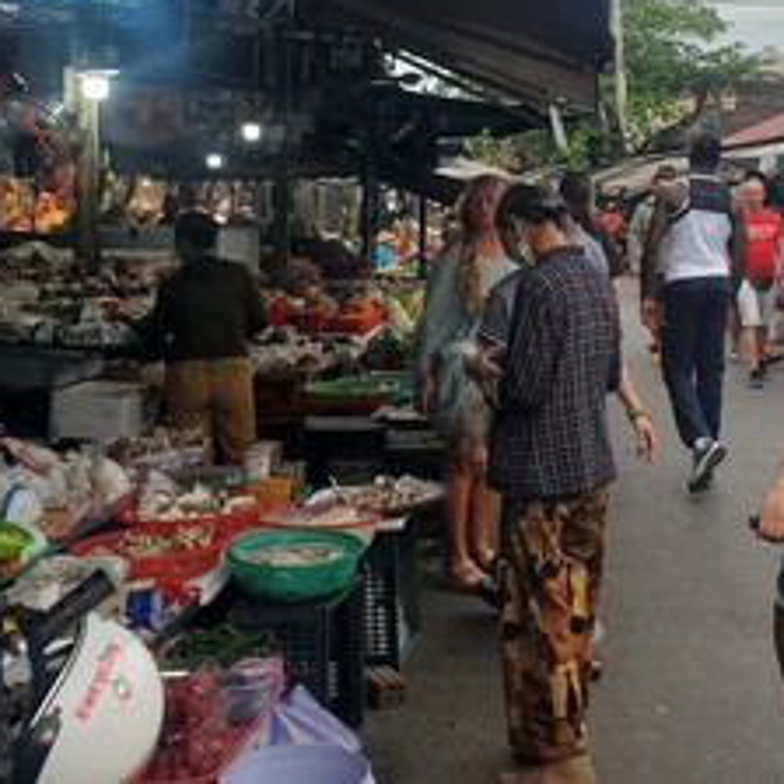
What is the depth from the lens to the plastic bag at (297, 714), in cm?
398.2
